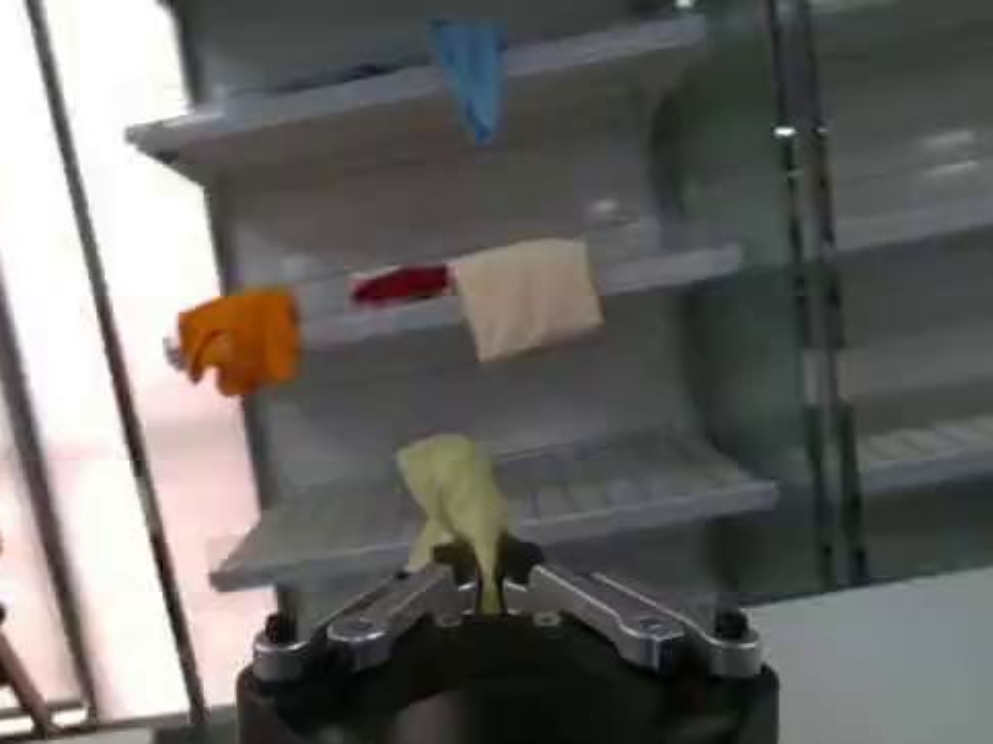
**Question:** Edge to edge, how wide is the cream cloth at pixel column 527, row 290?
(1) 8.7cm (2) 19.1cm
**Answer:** 2

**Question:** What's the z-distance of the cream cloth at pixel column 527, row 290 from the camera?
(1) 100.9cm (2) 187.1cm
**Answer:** 1

